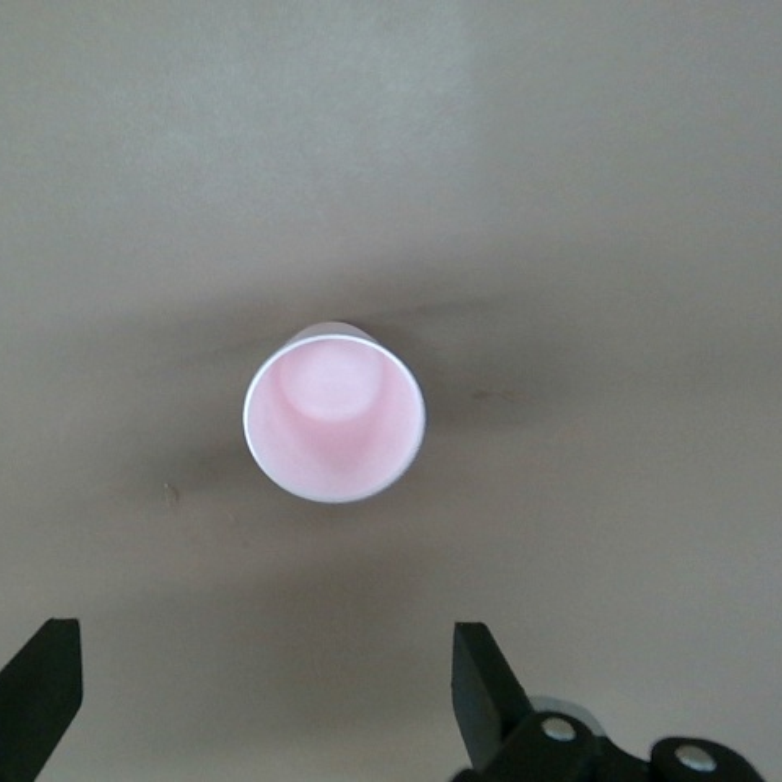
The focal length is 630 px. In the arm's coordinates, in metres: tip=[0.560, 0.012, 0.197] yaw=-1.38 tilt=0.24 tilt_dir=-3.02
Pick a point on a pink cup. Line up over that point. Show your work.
Pink cup: at (334, 406)
Where the gripper would land: (296, 398)
Offset right in the picture ≈ 0.020 m
Offset up in the picture ≈ -0.005 m
Picture right, in the arm's axes = (cos(yaw), sin(yaw)) = (cos(-1.38), sin(-1.38)) = (0.190, -0.982)
Picture up, in the arm's axes = (-sin(yaw), cos(yaw)) = (0.982, 0.190)
Move = offset right × picture right + offset up × picture up = 0.020 × (0.190, -0.982) + (-0.005) × (0.982, 0.190) = (-0.001, -0.021) m
New position = tip + move = (0.560, 0.012) + (-0.001, -0.021) = (0.559, -0.009) m
Distance to move = √((-0.001)² + (-0.021)²) = 0.021 m
Lined up already (within 0.02 m)? 0.021 ≥ 0.02, so no
